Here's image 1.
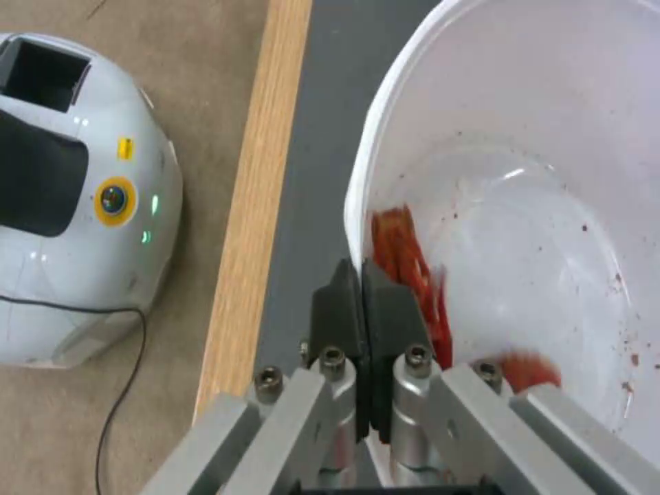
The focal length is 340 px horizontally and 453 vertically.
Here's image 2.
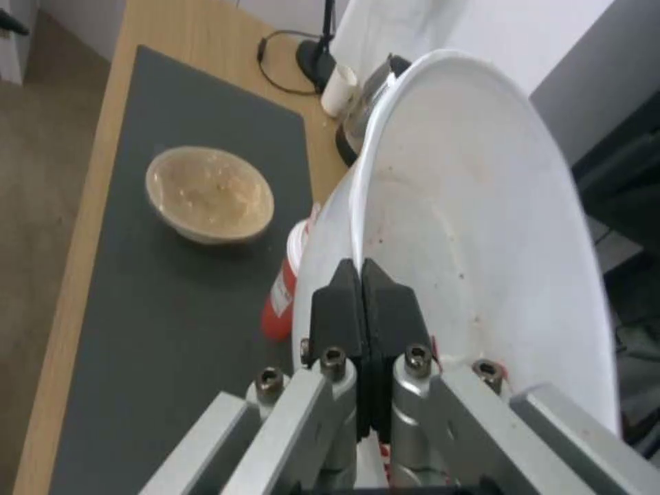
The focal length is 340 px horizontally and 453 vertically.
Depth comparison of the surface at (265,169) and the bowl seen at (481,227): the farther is the surface at (265,169).
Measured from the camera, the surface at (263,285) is 62.9 cm away.
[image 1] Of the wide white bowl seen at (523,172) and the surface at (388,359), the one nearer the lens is the surface at (388,359).
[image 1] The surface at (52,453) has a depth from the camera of 91.0 cm.
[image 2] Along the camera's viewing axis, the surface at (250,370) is 55.1 cm out.
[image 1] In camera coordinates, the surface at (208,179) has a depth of 104.0 cm.
